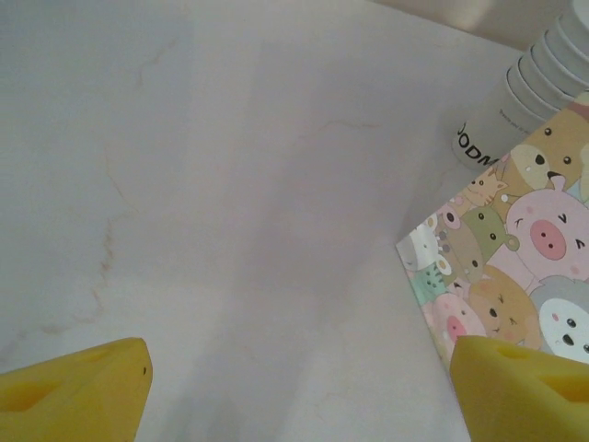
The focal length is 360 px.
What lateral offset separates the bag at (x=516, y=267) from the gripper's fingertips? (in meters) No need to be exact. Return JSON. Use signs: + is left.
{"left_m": -0.15}
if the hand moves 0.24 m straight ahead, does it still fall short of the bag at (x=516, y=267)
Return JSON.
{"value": false}
